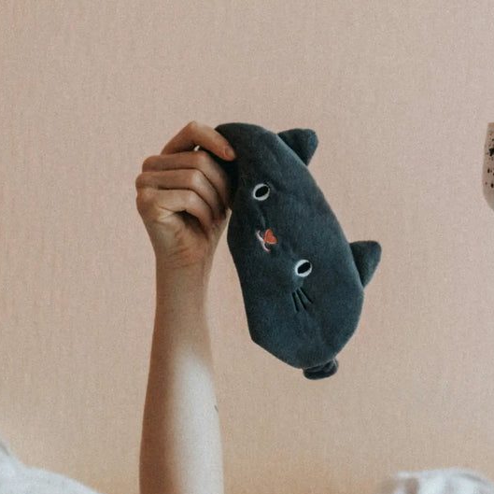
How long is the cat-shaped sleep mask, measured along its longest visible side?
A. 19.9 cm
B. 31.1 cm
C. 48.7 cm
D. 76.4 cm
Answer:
A.
